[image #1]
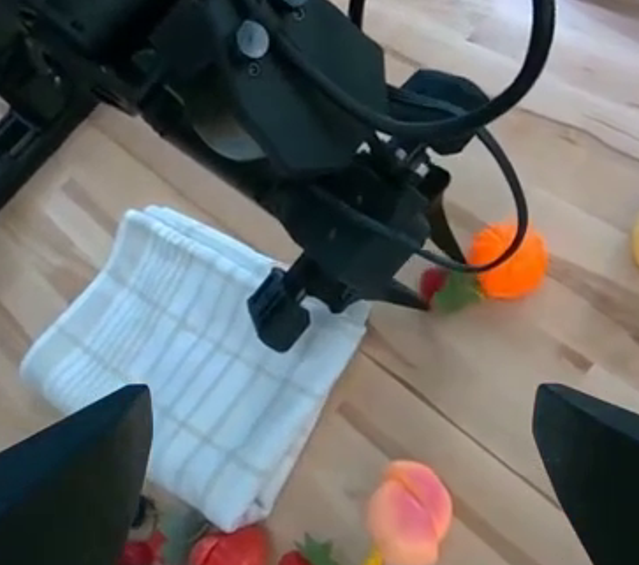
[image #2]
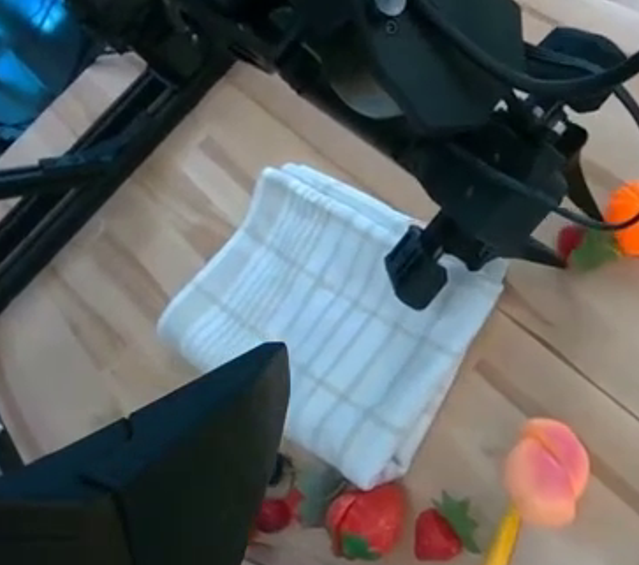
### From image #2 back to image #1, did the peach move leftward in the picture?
Yes.

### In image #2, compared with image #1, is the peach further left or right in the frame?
Right.

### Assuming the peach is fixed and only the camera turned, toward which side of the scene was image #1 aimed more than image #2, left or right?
Right.

